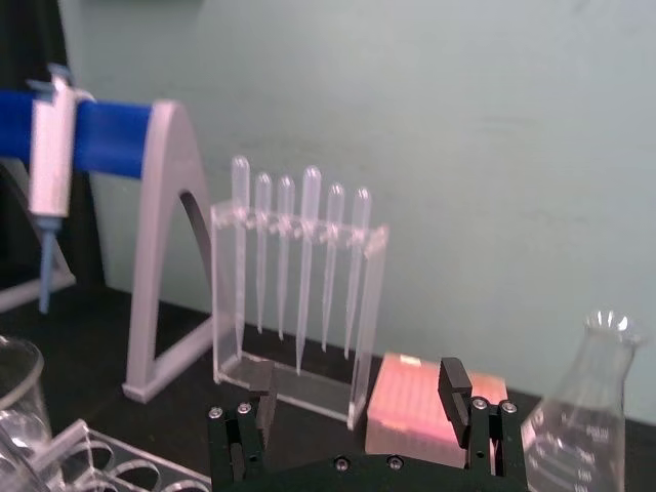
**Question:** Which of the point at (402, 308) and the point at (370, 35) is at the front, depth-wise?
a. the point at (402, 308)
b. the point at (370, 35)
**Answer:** b. the point at (370, 35)

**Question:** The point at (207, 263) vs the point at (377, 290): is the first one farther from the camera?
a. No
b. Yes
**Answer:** b. Yes

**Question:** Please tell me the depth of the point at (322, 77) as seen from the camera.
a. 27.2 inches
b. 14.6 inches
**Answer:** a. 27.2 inches

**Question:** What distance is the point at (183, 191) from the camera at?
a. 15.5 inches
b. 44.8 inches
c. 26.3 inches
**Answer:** a. 15.5 inches

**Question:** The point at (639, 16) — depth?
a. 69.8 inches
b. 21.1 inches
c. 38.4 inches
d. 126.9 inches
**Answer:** b. 21.1 inches

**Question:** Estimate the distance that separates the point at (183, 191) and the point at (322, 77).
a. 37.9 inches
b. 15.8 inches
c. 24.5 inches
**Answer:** b. 15.8 inches

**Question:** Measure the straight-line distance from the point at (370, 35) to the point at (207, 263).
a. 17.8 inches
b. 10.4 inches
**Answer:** a. 17.8 inches

